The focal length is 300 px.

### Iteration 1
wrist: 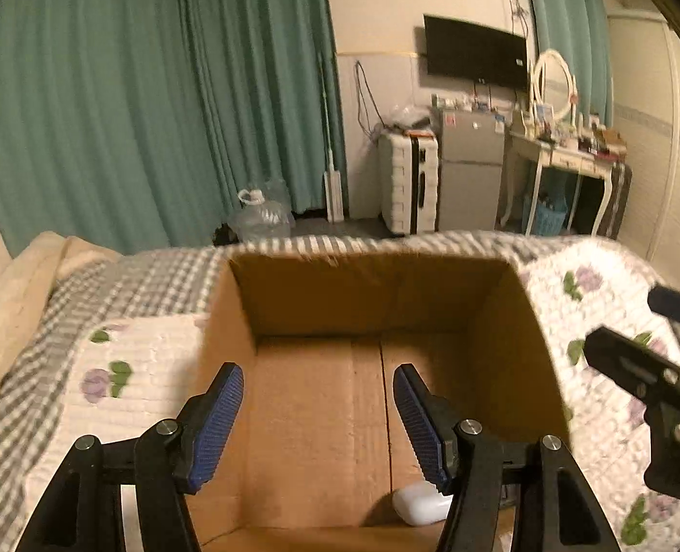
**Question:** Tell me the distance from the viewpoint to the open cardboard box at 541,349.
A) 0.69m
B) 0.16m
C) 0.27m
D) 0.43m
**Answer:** B

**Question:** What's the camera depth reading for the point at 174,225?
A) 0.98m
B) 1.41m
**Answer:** B

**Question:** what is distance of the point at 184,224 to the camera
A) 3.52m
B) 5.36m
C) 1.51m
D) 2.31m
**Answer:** C


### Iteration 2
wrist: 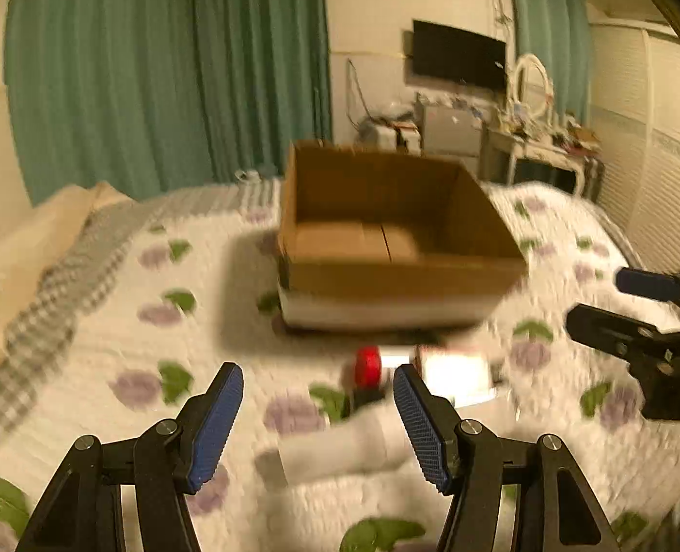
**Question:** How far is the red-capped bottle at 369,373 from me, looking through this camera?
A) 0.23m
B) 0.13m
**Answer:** A


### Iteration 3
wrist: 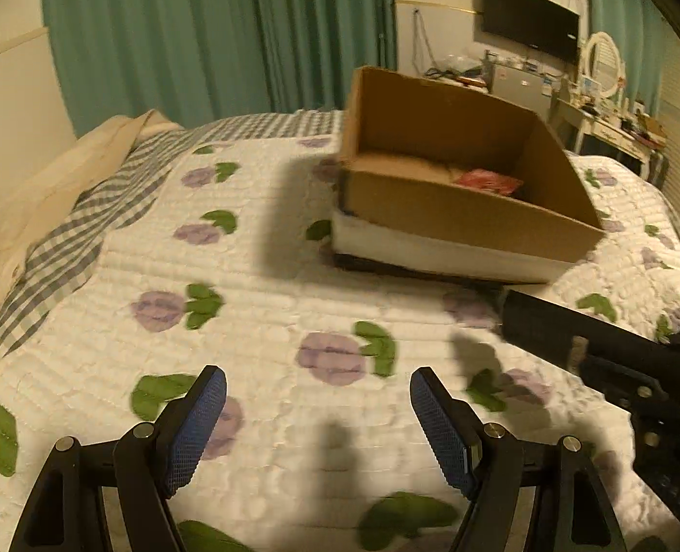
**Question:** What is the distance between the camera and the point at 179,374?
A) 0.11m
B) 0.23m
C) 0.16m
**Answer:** C

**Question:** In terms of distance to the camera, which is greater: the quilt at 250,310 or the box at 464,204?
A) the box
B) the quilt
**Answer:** B

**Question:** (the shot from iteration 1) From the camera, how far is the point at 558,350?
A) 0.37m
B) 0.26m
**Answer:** B

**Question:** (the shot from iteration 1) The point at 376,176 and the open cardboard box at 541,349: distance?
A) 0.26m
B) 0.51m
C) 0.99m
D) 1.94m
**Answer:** D

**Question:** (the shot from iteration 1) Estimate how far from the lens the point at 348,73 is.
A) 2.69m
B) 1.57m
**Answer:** B

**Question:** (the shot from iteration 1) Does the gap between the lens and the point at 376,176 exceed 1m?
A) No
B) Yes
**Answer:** B

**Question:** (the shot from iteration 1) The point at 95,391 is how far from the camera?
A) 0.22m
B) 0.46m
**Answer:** A

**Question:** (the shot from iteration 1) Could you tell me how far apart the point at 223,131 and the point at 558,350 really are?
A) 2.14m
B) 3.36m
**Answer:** A

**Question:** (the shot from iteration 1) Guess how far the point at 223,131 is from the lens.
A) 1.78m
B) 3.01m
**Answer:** A

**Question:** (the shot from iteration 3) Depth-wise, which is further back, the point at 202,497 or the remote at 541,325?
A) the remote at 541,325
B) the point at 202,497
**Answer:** A

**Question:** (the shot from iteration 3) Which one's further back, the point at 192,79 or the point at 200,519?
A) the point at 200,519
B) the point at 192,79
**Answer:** B

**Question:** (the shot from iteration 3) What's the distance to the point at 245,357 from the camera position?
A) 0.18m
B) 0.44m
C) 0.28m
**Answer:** A

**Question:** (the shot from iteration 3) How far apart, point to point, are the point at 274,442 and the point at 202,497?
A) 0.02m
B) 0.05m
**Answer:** B

